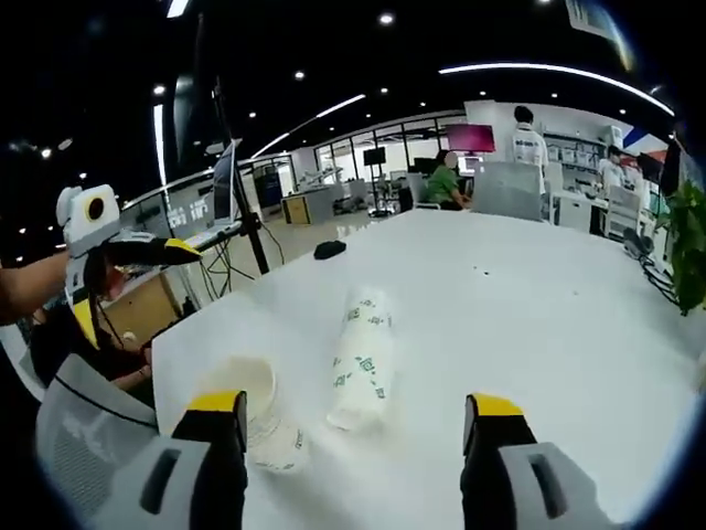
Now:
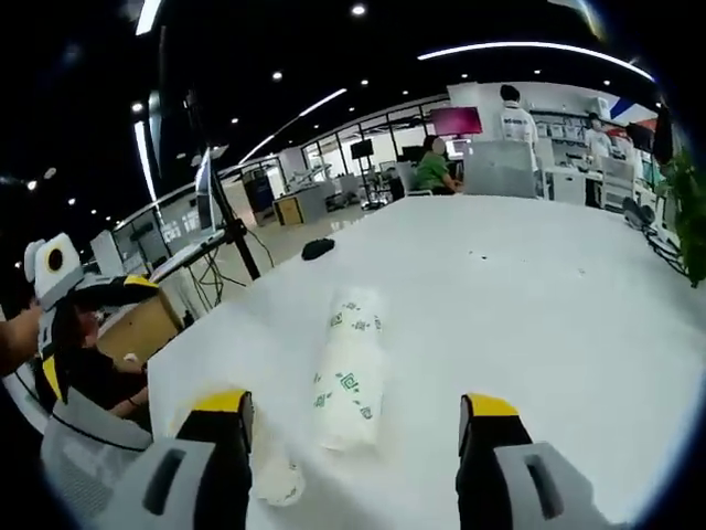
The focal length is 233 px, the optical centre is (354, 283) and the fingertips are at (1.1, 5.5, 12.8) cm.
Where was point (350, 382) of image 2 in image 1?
[368, 365]
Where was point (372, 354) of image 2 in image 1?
[385, 347]
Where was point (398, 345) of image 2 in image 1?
[405, 343]
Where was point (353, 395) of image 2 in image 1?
[370, 377]
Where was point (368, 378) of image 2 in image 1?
[381, 366]
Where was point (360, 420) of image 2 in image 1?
[373, 400]
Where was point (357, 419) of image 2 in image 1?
[371, 399]
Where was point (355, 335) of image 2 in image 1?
[370, 328]
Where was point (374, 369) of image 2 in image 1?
[387, 359]
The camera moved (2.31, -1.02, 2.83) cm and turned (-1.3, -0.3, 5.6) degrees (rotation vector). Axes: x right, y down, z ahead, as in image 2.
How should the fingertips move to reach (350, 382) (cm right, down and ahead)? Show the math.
Same point in image 1: (368, 365)
Lens distortion: small
Corrected for the turn = (368, 365) rotated by (1.3, 0.3, -5.6) degrees = (377, 357)
Parallax in x = 377 − 350 = 27 px
Pixels from centre = 377 − 354 = 23 px
Depth = (focal length × move right − pixels from centre × move ahead) / parallax = (233 × 2.31 − 23 × 2.83) / 27 = (538.23 − 65.09) / 27 = 473.14 / 27 = 17.5 cm
Right of the camera ≈ -0.3 cm
Down from the camera ≈ 8.0 cm
From the fingertips = (right, down, depth) − fingertips = (-0.3, 8.0, 17.5) − (1.1, 5.5, 12.8) = (-1.4, 2.5, 4.7) cm
Between the fingers? no
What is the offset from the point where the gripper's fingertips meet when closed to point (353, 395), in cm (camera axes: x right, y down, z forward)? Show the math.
Same point in image 1: (370, 377)
Lens distortion: small
Corrected for the turn = (370, 377) rotated by (1.3, 0.3, -5.6) degrees = (380, 369)
Parallax in x = 380 − 353 = 27 px
Pixels from centre = 380 − 354 = 26 px
Depth = (focal length × move right − pixels from centre × move ahead) / parallax = (233 × 2.31 − 26 × 2.83) / 27 = (538.23 − 73.58) / 27 = 464.65 / 27 = 17.2 cm
Right of the camera ≈ -0.1 cm
Down from the camera ≈ 9.1 cm
From the fingertips = (right, down, depth) − fingertips = (-0.1, 9.1, 17.2) − (1.1, 5.5, 12.8) = (-1.2, 3.6, 4.4) cm
Between the fingers? no
